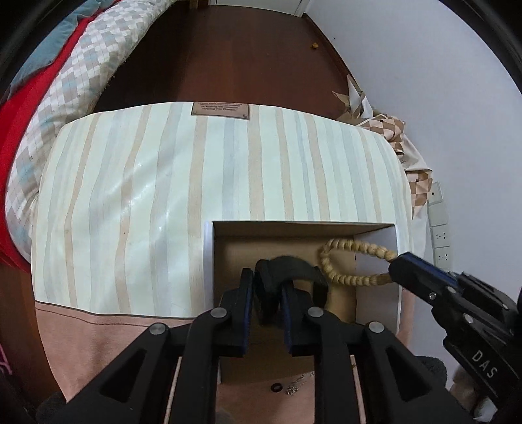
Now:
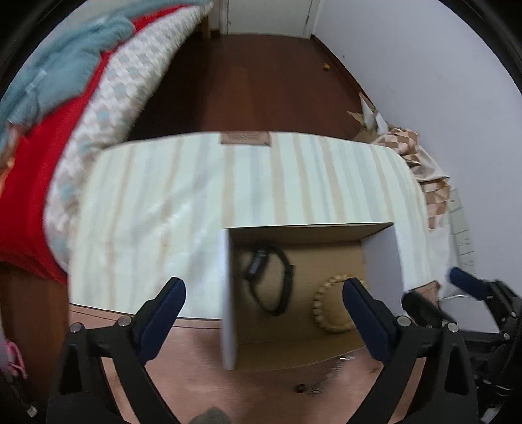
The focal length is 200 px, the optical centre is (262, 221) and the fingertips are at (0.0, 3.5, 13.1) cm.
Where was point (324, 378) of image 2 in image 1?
[300, 377]
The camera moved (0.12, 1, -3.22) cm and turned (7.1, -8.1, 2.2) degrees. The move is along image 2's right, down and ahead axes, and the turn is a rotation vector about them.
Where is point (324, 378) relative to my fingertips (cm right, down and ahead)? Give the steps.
In image 1: (300, 377)
Lens distortion: noticeable, but triangulation still works here
With the camera's turn undone = (300, 377) rotated by (-7.1, 8.1, -2.2) degrees = (344, 427)
Parallax in y = 427 − 378 = 49 px
Pixels from centre = 427 − 221 = 206 px
Depth = (focal length × move down − pixels from centre × move ahead) / parallax = (200 × 1 − 206 × (-3.22)) / 49 = (200 − (-663.32)) / 49 = 863.32 / 49 = 17.6 cm
Right of the camera ≈ 7.3 cm
Down from the camera ≈ 18.7 cm
Offset = (right, down, depth) − fingertips = (7.3, 18.7, 17.6) − (0.0, 3.5, 13.1) = (7.3, 15.2, 4.5) cm
Between the fingers? no
